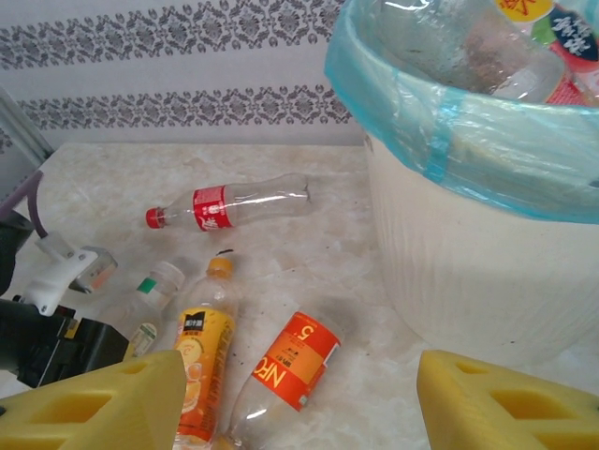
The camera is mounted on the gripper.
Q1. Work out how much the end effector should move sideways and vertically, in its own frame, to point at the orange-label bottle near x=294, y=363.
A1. Shift 5 millimeters to the left and 185 millimeters down.

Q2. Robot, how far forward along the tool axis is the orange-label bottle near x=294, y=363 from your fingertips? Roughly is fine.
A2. Looks like 182 millimeters.

